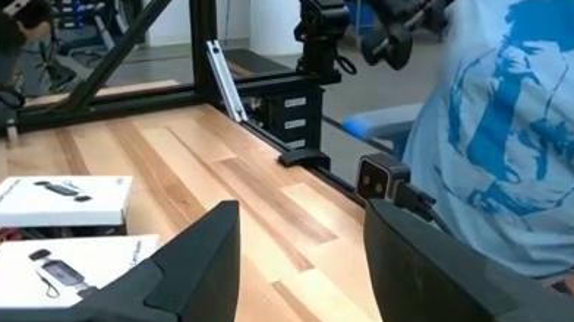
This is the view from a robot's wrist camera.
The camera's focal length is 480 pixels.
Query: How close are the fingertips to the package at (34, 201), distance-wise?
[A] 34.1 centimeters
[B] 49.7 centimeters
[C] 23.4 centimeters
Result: [A] 34.1 centimeters
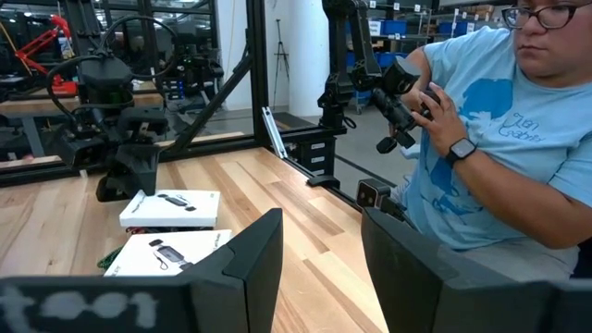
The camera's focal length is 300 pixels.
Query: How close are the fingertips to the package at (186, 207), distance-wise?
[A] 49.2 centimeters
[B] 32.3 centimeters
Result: [B] 32.3 centimeters
